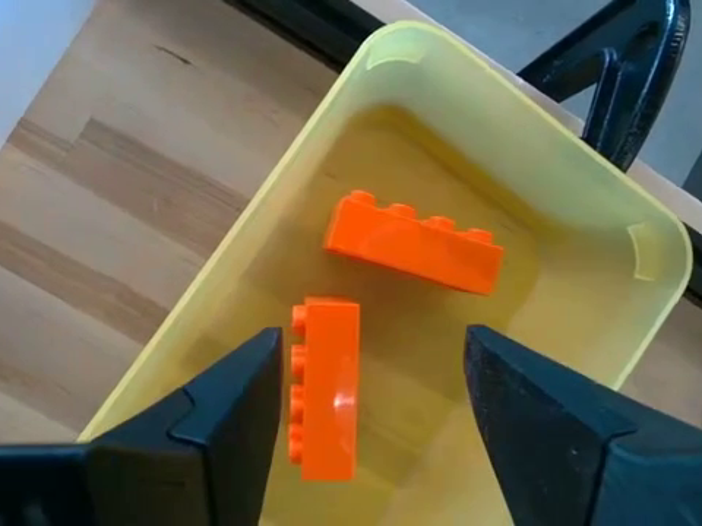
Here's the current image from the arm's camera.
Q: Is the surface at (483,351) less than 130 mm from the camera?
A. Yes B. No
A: A
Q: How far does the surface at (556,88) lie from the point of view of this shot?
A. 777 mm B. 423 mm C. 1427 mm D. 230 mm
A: D
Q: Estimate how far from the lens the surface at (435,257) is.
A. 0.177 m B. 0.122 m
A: A
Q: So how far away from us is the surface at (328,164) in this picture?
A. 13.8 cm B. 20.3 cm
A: B
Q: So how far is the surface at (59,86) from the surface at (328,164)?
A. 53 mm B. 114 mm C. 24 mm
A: B
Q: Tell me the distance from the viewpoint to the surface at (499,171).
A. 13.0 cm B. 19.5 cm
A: B
